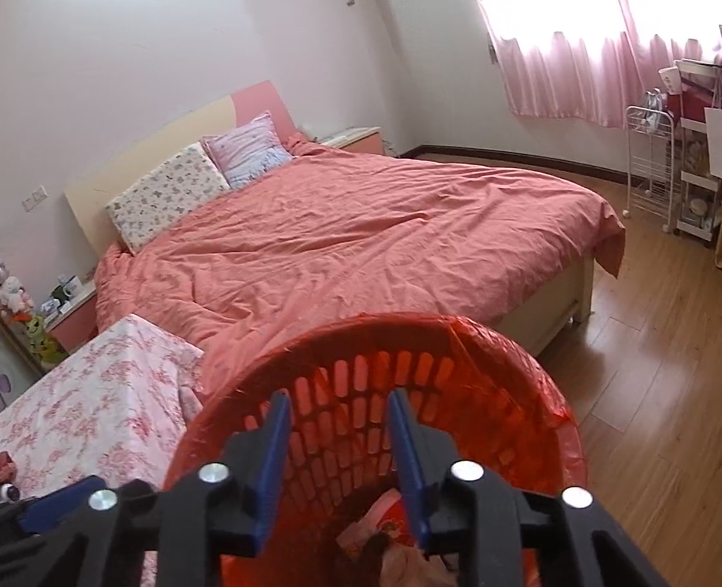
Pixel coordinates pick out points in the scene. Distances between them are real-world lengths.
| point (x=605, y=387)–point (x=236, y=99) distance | 2.43 m |
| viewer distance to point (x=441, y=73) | 2.42 m |
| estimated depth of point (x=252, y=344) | 0.75 m |
